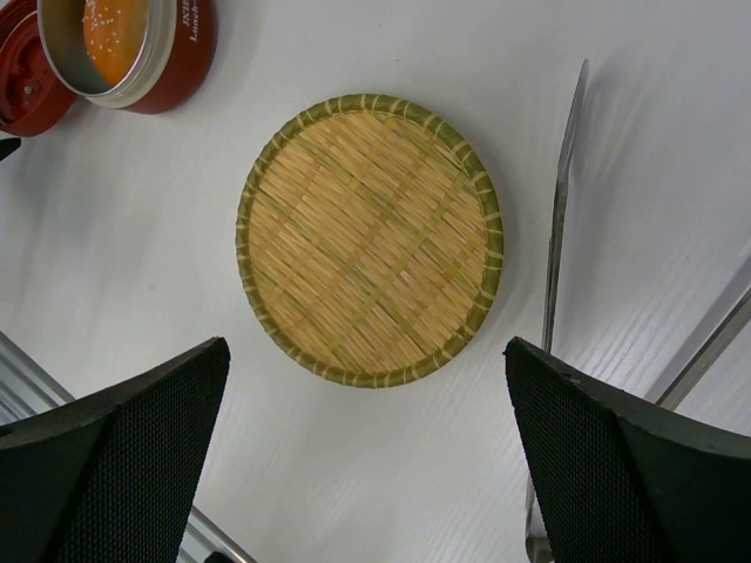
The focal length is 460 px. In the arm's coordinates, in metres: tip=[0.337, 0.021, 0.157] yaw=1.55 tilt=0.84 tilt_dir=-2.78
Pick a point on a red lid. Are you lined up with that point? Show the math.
Red lid: at (35, 100)
Going straight down, the gripper lands at: (451, 298)
Gap right in the picture ≈ -0.343 m
Gap up in the picture ≈ 0.141 m
Picture right, in the arm's axes = (cos(yaw), sin(yaw)) = (cos(1.55), sin(1.55)) = (0.021, 1.000)
Picture up, in the arm's axes = (-sin(yaw), cos(yaw)) = (-1.000, 0.021)
Move = gap right × picture right + gap up × picture up = -0.343 × (0.021, 1.000) + 0.141 × (-1.000, 0.021) = (-0.148, -0.340) m
New position = tip + move = (0.337, 0.021) + (-0.148, -0.340) = (0.189, -0.319) m
Length of the move = √((-0.148)² + (-0.340)²) = 0.371 m
Lined up (within 0.02 m)? 0.371 ≥ 0.02, so no
